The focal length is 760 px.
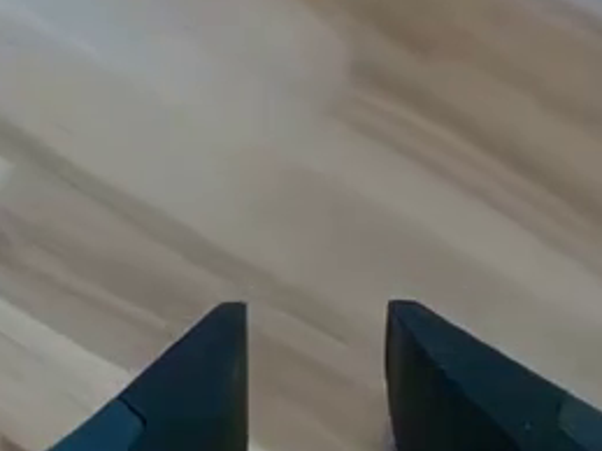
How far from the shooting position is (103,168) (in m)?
0.244

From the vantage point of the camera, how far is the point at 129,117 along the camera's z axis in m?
0.241

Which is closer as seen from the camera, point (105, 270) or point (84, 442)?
point (84, 442)

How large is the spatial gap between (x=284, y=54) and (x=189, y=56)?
3.0cm

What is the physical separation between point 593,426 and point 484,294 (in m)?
0.166

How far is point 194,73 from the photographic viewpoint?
0.236 meters

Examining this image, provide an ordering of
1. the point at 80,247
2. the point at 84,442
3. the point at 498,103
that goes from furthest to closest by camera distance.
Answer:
the point at 80,247 → the point at 498,103 → the point at 84,442

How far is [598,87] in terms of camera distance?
0.733 feet

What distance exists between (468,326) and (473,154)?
0.173 feet

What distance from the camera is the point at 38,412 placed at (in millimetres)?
257

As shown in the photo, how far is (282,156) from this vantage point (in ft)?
0.776

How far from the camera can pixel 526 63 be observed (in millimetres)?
225

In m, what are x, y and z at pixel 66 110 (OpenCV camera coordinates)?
(-0.077, -0.038, 0.243)

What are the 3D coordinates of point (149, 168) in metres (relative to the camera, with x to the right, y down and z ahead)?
(-0.049, -0.019, 0.242)

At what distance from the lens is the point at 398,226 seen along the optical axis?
235mm

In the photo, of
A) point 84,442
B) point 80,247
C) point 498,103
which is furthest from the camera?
point 80,247

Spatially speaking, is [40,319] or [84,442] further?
[40,319]

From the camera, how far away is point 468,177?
9.09 inches

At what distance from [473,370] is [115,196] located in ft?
0.594

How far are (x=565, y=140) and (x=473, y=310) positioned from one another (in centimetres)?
5.8

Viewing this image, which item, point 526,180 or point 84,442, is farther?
point 526,180

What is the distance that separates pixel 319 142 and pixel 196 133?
3.9 cm

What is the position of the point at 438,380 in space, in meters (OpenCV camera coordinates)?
(0.015, 0.017, 0.084)
